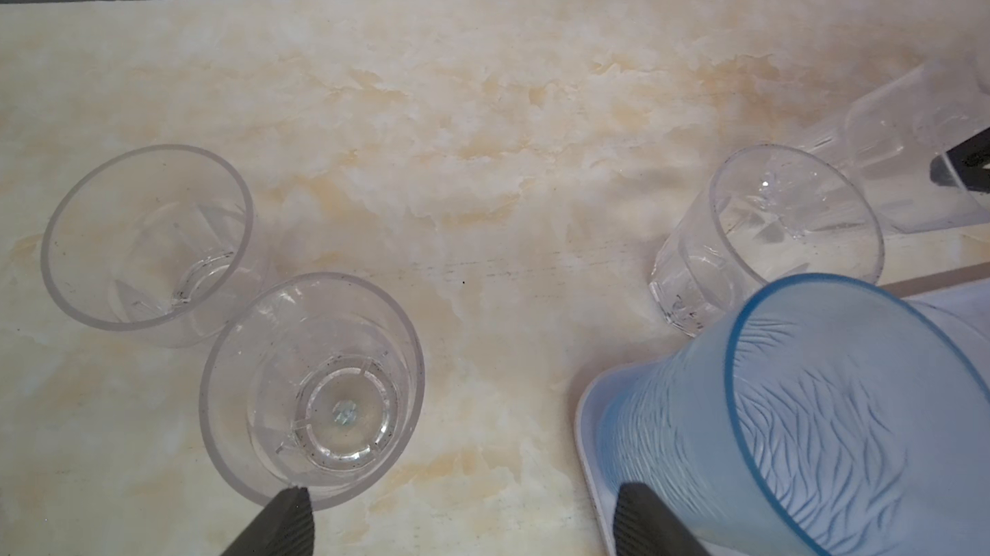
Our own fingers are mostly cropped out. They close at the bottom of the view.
fingertip-to-short tumbler at (815, 433) distance: 17.5 centimeters
